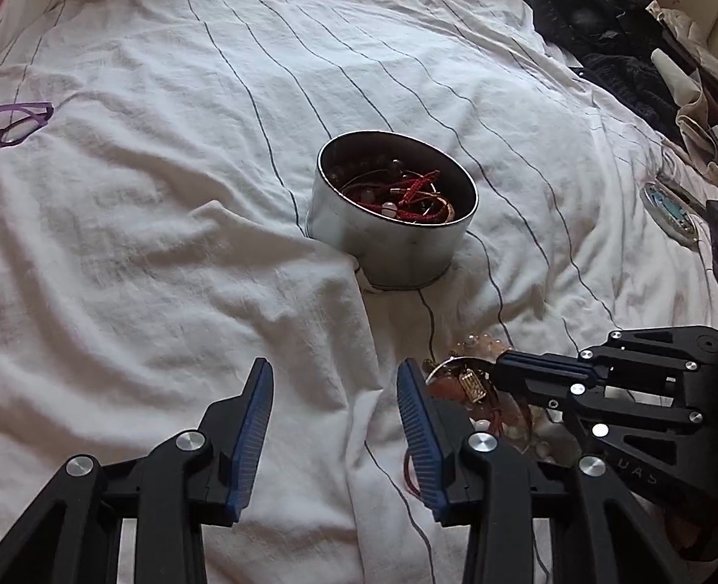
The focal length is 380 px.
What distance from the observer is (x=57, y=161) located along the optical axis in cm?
18.6

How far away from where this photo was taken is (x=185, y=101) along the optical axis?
257mm

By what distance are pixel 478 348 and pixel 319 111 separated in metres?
0.232

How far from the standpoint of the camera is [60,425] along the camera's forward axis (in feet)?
0.407

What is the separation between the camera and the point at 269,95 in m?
0.293

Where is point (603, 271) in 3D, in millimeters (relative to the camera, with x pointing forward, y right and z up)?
(272, 205, 14)

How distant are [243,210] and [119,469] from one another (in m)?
0.160

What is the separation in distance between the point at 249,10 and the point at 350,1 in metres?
0.215

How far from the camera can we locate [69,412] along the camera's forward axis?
0.421 ft

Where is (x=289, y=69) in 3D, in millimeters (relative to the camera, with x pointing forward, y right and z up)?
(332, -67, 224)

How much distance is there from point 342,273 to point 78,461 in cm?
14.5

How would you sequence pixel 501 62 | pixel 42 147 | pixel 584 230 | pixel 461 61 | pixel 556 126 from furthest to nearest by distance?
pixel 501 62, pixel 461 61, pixel 556 126, pixel 584 230, pixel 42 147

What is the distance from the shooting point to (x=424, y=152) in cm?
24.4

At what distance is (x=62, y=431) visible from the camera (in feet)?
0.404

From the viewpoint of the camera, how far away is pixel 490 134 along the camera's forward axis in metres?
0.324

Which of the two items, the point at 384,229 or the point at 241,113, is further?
the point at 241,113

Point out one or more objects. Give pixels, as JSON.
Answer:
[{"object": "round metal tin", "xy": [391, 217]}, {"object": "round patterned lid", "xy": [672, 208]}]

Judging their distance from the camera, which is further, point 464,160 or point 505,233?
point 464,160
